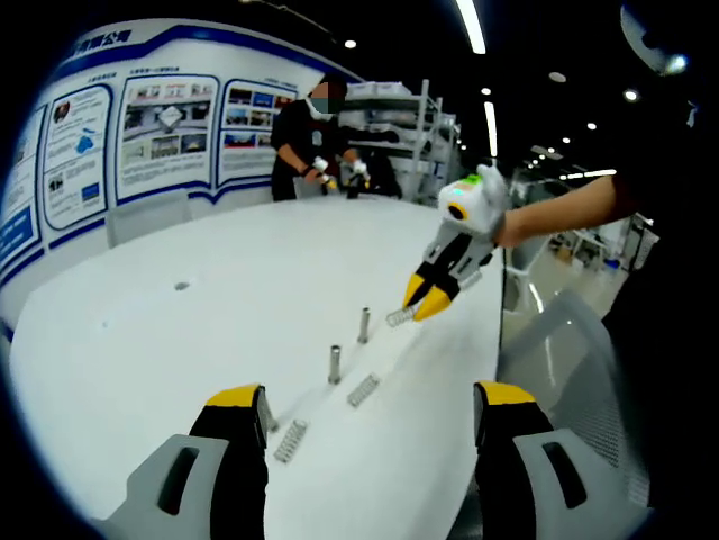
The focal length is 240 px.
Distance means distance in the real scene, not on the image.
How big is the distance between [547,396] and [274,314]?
1.453 ft

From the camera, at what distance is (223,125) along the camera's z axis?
1624 millimetres

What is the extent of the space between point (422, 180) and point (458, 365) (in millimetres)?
2998

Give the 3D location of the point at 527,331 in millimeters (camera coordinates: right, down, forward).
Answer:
(268, 92, 322)

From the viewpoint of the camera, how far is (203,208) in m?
1.838

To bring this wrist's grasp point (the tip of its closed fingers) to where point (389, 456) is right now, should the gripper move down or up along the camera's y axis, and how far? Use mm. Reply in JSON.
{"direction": "down", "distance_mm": 131}

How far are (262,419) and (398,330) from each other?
32.9cm

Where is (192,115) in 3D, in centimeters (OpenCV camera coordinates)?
(-151.4, -140.3, 130.3)

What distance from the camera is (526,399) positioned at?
0.244 ft

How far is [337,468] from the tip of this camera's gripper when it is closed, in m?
0.152

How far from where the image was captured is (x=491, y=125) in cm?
370.1

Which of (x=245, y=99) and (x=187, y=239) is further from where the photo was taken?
(x=245, y=99)

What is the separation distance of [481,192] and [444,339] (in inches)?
9.87

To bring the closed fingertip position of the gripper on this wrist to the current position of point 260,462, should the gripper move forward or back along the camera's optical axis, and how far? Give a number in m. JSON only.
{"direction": "back", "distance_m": 0.057}

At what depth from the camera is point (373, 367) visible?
1.037ft

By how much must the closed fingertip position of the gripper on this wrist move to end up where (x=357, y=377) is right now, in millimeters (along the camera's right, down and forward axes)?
(-14, 76, 181)

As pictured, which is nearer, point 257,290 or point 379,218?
point 257,290

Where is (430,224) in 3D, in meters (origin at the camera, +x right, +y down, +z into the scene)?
(0.328, -0.259, 1.151)

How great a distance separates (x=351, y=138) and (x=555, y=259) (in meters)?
3.978

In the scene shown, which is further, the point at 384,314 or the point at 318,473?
the point at 384,314

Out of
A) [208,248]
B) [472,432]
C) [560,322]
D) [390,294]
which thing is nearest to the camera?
[472,432]

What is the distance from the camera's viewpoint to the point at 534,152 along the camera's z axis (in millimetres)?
3578

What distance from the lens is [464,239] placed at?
29.2 centimetres

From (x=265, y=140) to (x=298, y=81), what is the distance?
890mm

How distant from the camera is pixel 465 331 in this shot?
40.6cm

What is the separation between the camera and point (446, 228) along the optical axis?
1.005 feet

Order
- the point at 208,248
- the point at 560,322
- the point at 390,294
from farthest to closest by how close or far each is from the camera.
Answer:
the point at 208,248 > the point at 390,294 > the point at 560,322
